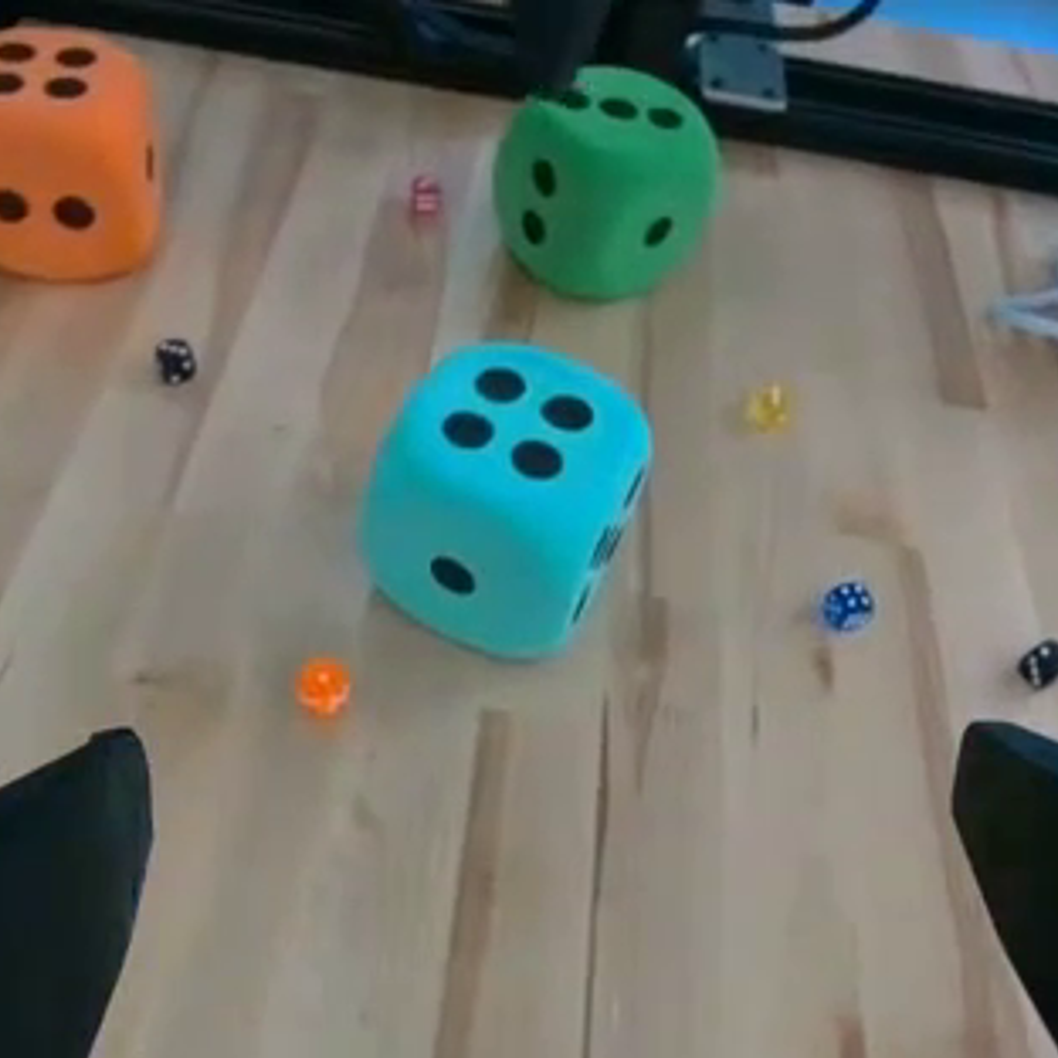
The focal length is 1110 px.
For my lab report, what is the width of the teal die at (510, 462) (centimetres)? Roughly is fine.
8
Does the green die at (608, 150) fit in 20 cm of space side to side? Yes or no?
yes
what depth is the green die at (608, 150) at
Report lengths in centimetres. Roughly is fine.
48
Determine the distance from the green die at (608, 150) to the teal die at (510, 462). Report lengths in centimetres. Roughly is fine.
20
